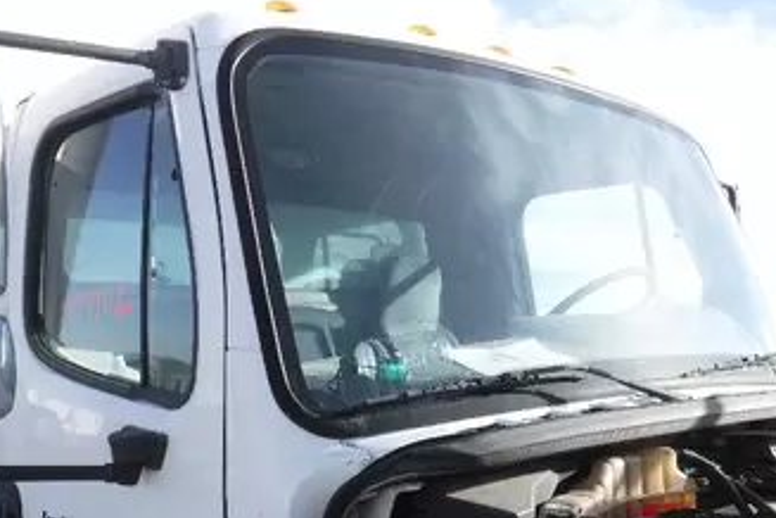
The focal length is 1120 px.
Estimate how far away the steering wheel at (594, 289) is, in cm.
297.7
